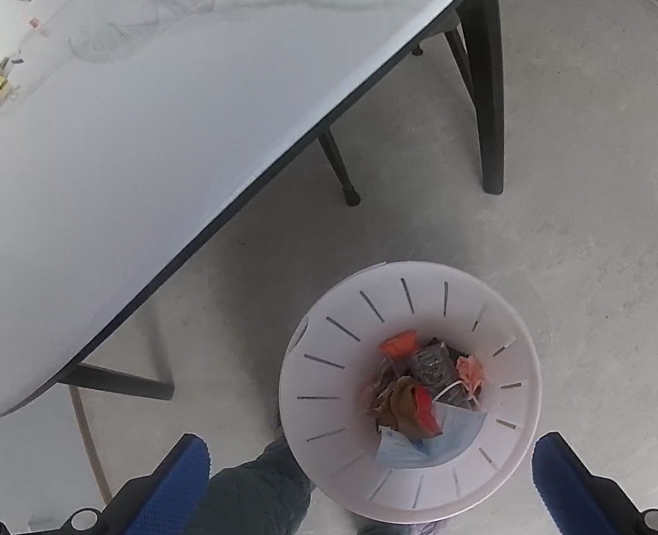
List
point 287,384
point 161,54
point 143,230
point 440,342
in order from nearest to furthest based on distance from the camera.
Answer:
point 143,230
point 161,54
point 287,384
point 440,342

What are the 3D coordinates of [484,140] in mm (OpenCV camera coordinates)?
(309, -270, 735)

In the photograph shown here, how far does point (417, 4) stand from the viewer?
199 millimetres

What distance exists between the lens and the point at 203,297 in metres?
1.071

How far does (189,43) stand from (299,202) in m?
0.812

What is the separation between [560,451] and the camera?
0.080m

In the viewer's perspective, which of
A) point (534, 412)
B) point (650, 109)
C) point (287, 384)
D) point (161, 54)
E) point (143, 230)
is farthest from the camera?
point (650, 109)

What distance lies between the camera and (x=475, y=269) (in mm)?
869

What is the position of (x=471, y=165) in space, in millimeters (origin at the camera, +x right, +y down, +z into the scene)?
(363, -275, 957)

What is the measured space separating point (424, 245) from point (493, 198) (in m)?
0.216

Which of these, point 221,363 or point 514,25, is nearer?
point 221,363

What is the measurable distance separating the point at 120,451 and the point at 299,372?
0.998m

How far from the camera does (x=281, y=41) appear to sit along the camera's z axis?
0.220 meters

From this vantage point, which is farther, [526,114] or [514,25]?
[514,25]

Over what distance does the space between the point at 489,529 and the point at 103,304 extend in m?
0.868

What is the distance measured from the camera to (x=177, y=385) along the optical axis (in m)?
1.017

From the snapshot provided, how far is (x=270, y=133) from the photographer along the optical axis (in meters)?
0.192

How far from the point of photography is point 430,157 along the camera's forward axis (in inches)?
39.36

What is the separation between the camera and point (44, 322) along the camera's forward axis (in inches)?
8.44

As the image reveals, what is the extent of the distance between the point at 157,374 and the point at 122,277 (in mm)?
987

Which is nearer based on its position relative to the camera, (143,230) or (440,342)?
(143,230)

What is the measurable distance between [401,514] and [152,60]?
45.4cm

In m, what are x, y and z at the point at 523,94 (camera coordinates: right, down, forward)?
(0.554, -0.538, 0.990)
